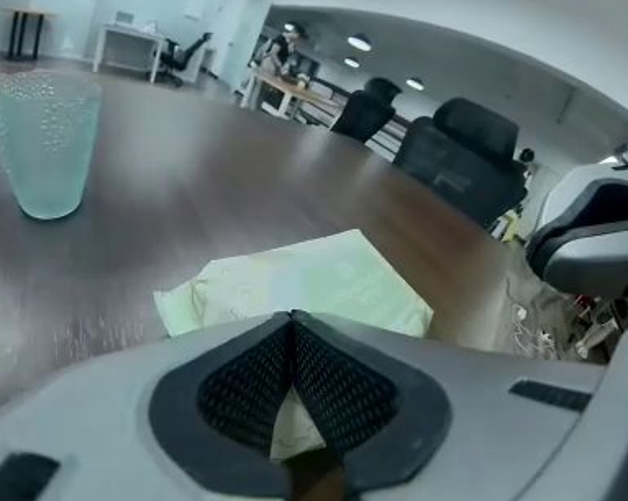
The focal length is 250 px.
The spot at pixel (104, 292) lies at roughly 13 centimeters from the camera.
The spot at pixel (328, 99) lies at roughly 307 centimeters from the camera.
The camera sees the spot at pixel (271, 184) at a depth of 35 centimeters.
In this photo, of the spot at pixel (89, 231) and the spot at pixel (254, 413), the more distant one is the spot at pixel (89, 231).
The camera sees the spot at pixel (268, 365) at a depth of 10 centimeters.
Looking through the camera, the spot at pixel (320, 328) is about 11 centimeters away.
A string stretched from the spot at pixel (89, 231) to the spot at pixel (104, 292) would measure 6 centimeters.
